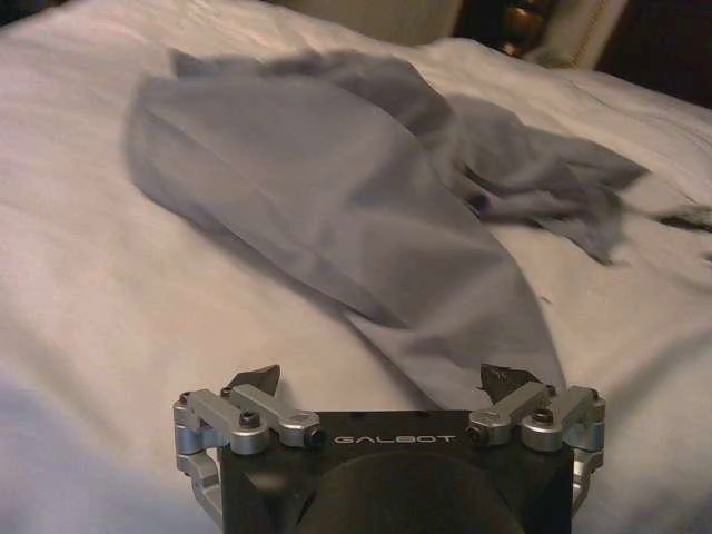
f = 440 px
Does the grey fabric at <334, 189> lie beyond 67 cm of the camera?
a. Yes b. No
b.

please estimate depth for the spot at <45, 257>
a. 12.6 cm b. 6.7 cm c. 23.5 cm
c.

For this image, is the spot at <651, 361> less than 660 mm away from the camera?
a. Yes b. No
a.

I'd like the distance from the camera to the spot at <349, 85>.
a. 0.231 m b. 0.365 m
b.

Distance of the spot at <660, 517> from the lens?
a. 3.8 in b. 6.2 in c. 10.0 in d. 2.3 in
c.

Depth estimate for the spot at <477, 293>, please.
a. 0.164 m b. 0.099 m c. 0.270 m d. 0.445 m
c.

